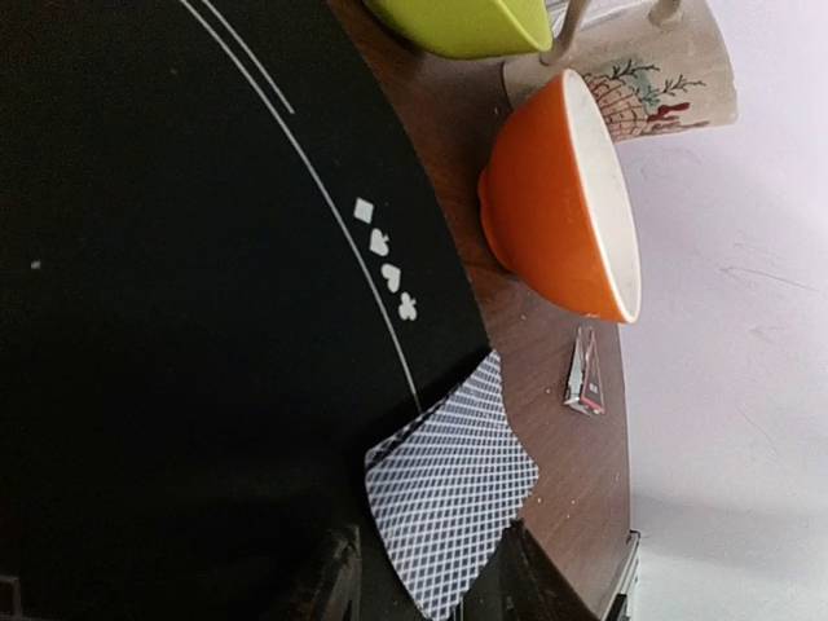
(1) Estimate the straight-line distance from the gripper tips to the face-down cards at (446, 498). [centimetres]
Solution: About 4 centimetres from the face-down cards at (446, 498).
